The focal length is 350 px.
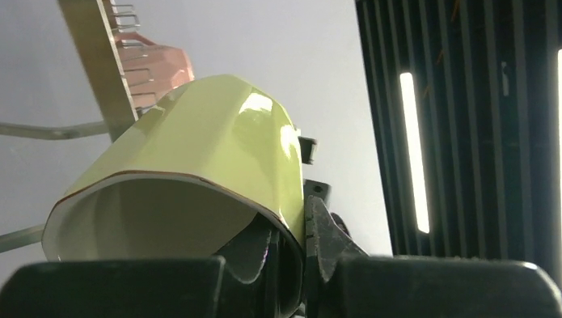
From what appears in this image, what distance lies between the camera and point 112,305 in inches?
1.25

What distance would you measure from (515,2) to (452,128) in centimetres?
78.4

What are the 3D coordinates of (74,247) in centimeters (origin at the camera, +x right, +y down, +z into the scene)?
(-7.1, 3.1, 12.3)

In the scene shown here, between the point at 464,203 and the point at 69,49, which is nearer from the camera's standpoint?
the point at 69,49

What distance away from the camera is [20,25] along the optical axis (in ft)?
2.156

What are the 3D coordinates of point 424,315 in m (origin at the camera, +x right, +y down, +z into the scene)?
(0.013, 0.014, 0.030)

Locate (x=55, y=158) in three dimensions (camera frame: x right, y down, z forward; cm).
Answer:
(-44.1, -0.2, 70.1)

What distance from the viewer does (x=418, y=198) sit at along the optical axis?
2.596 meters

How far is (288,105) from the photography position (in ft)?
2.771

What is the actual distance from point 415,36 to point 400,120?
0.647m

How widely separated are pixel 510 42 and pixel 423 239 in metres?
1.573

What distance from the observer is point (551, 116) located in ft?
5.830

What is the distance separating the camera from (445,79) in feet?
7.416

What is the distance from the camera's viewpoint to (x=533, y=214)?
188.7cm

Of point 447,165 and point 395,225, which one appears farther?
point 395,225

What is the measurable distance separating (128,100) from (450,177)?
8.031 feet

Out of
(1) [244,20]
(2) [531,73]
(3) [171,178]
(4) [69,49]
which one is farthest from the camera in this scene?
(2) [531,73]

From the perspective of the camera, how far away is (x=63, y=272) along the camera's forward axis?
0.112ft

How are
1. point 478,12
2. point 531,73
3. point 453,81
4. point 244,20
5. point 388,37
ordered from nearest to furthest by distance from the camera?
point 244,20, point 531,73, point 478,12, point 453,81, point 388,37

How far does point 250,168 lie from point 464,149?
2.447 metres

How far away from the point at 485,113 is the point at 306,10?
1743 mm

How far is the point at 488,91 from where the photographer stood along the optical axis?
6.805 ft
